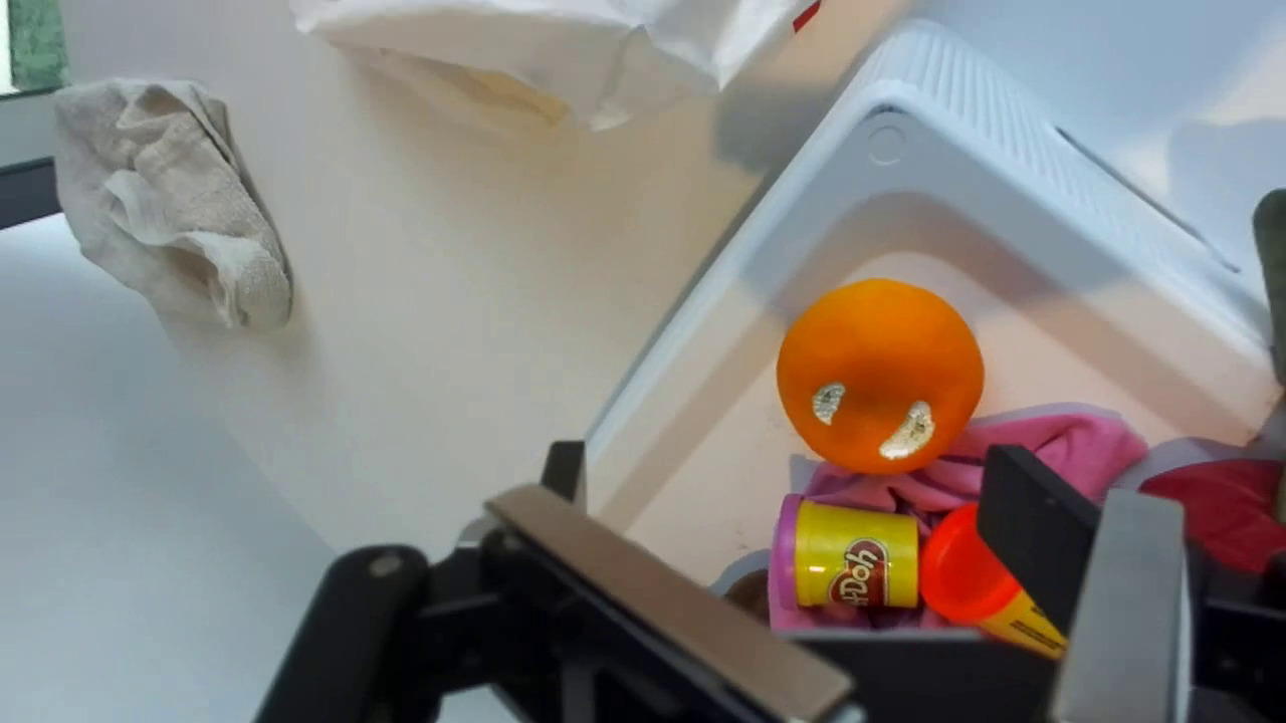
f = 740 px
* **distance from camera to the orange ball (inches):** 10.4
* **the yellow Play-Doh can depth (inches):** 11.8
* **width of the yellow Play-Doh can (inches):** 2.0
